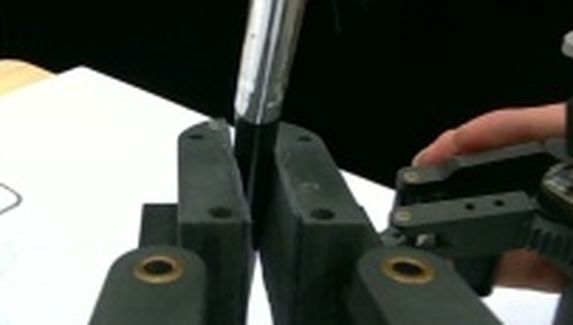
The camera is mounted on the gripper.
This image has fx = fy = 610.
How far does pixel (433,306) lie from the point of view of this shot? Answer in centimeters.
6.8 centimeters
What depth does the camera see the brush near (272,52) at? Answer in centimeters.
9.0 centimeters
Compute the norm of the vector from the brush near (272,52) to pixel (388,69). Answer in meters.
1.096 meters
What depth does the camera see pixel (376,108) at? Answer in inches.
46.7 inches
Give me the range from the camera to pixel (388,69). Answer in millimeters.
1159 millimeters
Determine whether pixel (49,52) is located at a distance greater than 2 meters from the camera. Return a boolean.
False
